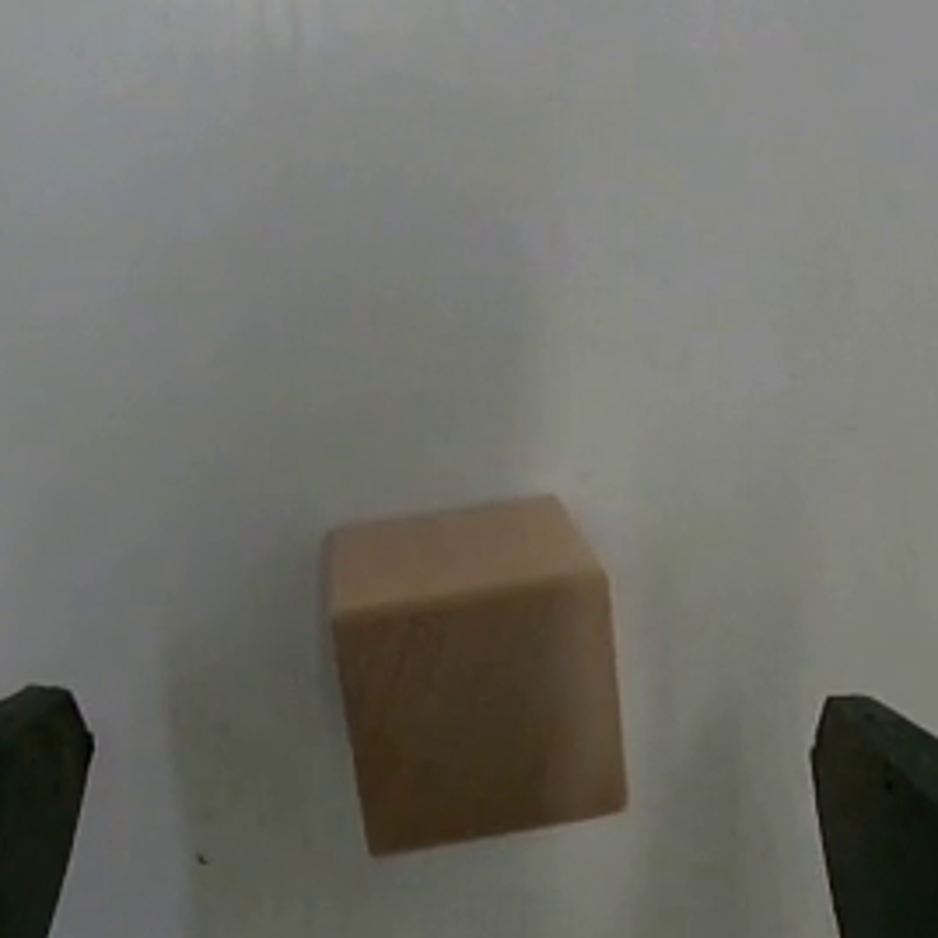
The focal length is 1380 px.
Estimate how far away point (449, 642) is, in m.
0.146
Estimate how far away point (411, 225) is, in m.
0.159
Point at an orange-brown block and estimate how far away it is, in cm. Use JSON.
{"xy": [470, 610], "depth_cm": 14.6}
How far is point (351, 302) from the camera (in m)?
0.161
